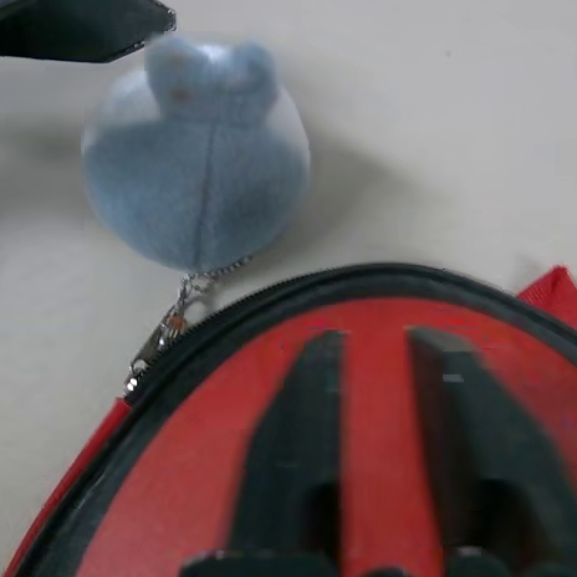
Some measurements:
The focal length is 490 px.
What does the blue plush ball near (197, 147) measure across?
Around 7.0 centimeters.
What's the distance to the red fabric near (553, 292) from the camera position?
Around 17.6 centimeters.
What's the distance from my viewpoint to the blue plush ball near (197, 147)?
Around 14.4 centimeters.
